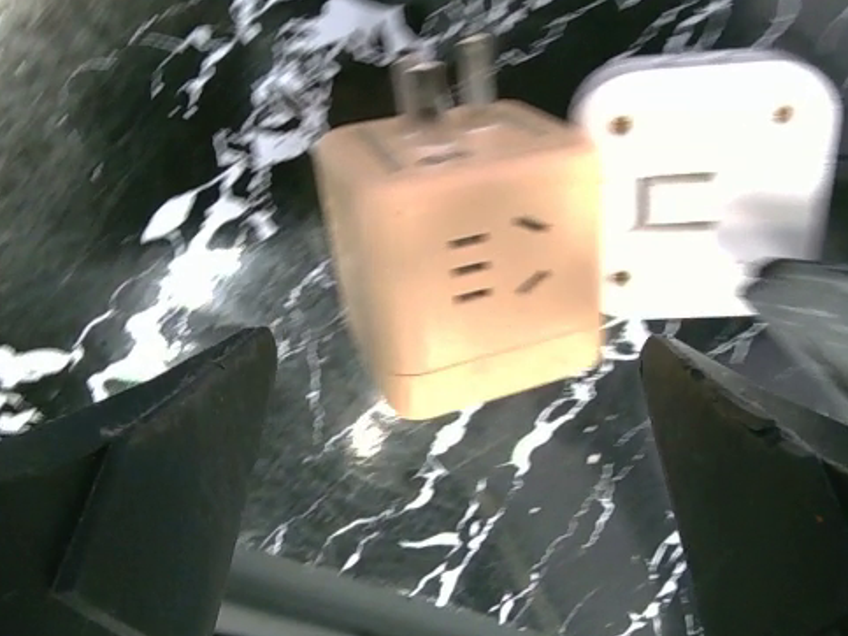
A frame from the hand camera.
With x increasing rightward in the image, would sorting the list [the beige cube adapter seen at column 459, row 209, the white adapter seen at column 717, row 141] by descending x leave it unchanged?
No
If you counted objects on each side of the photo's vertical midline, which side's count, right or left, would include the white adapter seen at column 717, row 141?
Right
